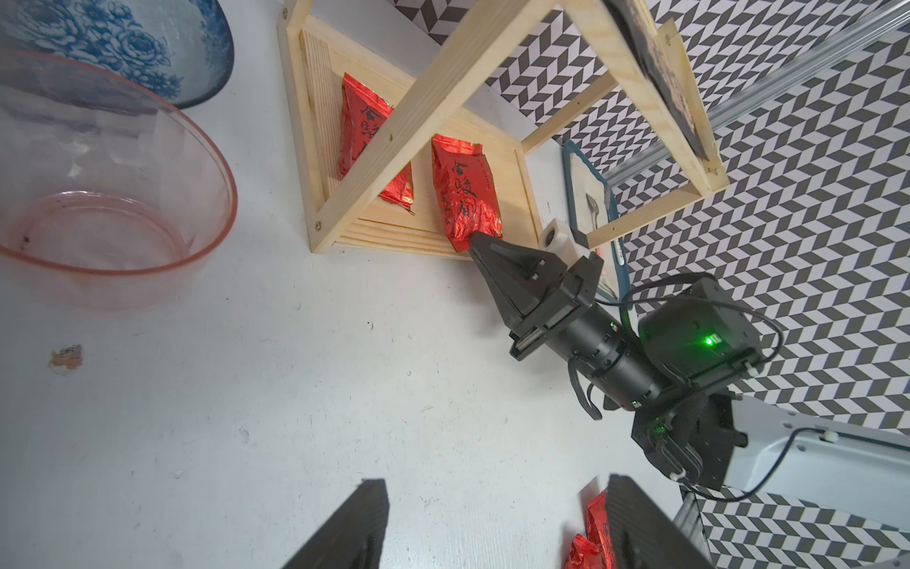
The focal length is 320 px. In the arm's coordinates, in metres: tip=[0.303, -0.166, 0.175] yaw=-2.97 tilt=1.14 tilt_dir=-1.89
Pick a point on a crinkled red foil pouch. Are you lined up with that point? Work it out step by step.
Crinkled red foil pouch: pixel (465, 197)
Where the gripper would land if lowered straight down: (295, 480)
Gap right in the image ≈ 0.070 m
Gap up in the image ≈ 0.216 m
Image right, in the arm's axes = (cos(yaw), sin(yaw)) = (cos(-2.97), sin(-2.97)) = (-0.985, -0.171)
Image up, in the arm's axes = (-sin(yaw), cos(yaw)) = (0.171, -0.985)
Move = gap right · image right + gap up · image up = 0.070 · (-0.985, -0.171) + 0.216 · (0.171, -0.985) = (-0.032, -0.225) m
New position = tip + move = (0.303, -0.166) + (-0.032, -0.225) = (0.271, -0.391) m
Length of the move = √((-0.032)² + (-0.225)²) = 0.227 m
Lined up (within 0.02 m)? 0.227 ≥ 0.02, so no
